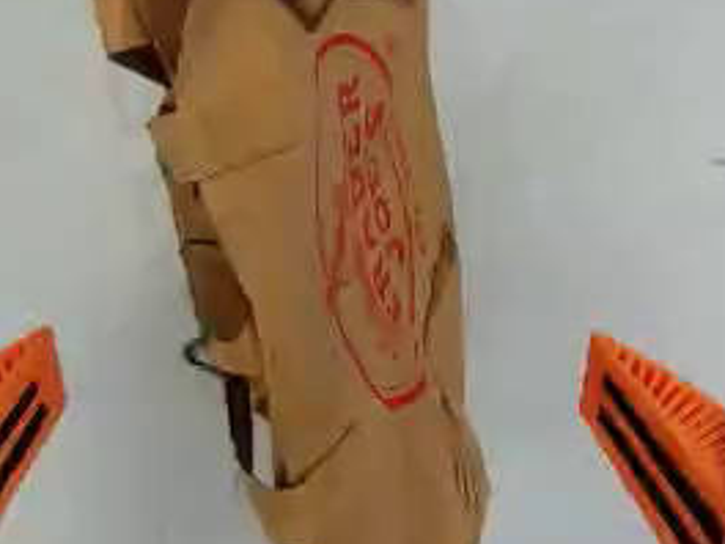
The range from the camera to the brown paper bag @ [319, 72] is 10 in.
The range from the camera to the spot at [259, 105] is 7 in.
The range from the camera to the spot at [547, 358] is 21 in.
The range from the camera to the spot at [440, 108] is 19 in.
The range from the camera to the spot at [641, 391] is 6 in.
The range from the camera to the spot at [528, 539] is 22 in.
